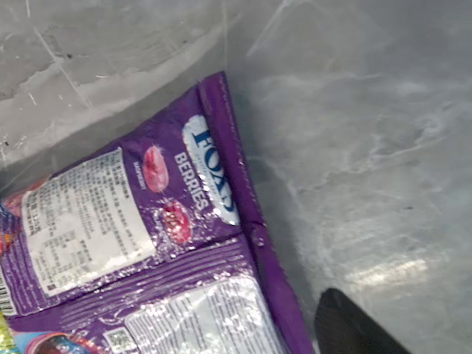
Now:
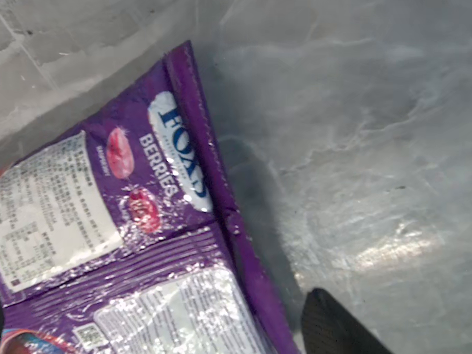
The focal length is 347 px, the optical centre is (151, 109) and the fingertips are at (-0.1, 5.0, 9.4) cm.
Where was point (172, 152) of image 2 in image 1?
[204, 169]
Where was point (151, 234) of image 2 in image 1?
[182, 244]
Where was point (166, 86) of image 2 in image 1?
[199, 110]
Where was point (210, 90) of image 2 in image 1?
[239, 115]
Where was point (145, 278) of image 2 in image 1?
[175, 285]
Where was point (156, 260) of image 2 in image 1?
[185, 268]
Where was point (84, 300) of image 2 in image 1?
[116, 304]
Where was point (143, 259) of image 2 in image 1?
[173, 267]
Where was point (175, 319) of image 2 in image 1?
[201, 325]
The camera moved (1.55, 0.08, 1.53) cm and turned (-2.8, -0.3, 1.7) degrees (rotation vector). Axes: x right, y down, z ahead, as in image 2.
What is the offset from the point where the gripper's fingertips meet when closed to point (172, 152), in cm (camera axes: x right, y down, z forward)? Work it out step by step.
In image 1: (204, 169)
Lens distortion: small
Corrected for the turn = (204, 169) rotated by (2.8, 0.3, -1.7) degrees = (207, 150)
Shift in x = 207 − 172 = 35 px
Pixels from centre = 207 − 151 = 56 px
Depth = (focal length × move right − pixels from centre × move ahead) / shift = (347 × 1.55 − 56 × 1.53) / 35 = (537.85 − 85.68) / 35 = 452.17 / 35 = 12.9 cm
Right of the camera = (x − centre x) × depth / focal length = (172 − 151) × 12.9 / 347 = 0.8 cm
Down from the camera = (y − centre y) × depth / focal length = (152 − 109) × 12.9 / 347 = 1.6 cm
Offset = (right, down, depth) − fingertips = (0.8, 1.6, 12.9) − (-0.1, 5.0, 9.4) = (0.9, -3.4, 3.5) cm
Is that point where the fingertips would close? no
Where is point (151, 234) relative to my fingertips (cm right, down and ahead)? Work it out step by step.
In image 1: (182, 244)
Lens distortion: small
Corrected for the turn = (182, 244) rotated by (2.8, 0.3, -1.7) degrees = (187, 224)
Shift in x = 187 − 151 = 36 px
Pixels from centre = 187 − 151 = 36 px
Depth = (focal length × move right − pixels from centre × move ahead) / shift = (347 × 1.55 − 36 × 1.53) / 36 = (537.85 − 55.08) / 36 = 482.77 / 36 = 13.4 cm
Right of the camera ≈ 0.0 cm
Down from the camera ≈ 4.5 cm
Offset = (right, down, depth) − fingertips = (0.0, 4.5, 13.4) − (-0.1, 5.0, 9.4) = (0.1, -0.5, 4.0) cm
Is that point where the fingertips would close? no
